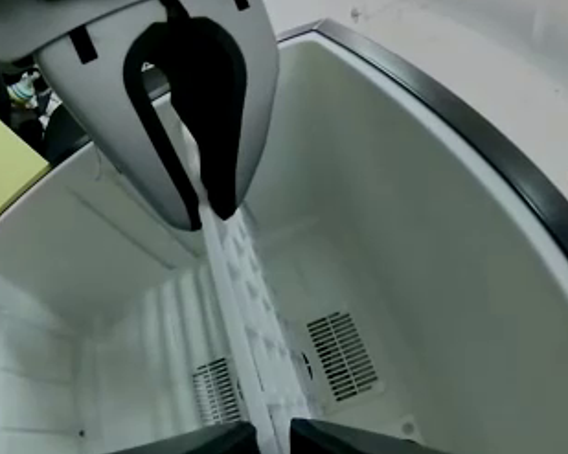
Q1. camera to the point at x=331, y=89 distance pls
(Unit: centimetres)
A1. The camera is 20.4 cm from the point at x=331, y=89.

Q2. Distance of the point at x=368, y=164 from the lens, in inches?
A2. It's roughly 7.9 in from the lens.

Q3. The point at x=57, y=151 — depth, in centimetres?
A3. The camera is 71.2 cm from the point at x=57, y=151.

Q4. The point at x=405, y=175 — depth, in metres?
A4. It's 0.156 m away.

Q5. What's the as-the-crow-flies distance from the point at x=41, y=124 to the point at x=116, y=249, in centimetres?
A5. I get 81.8 cm.

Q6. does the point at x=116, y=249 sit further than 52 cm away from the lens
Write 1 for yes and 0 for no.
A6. 0

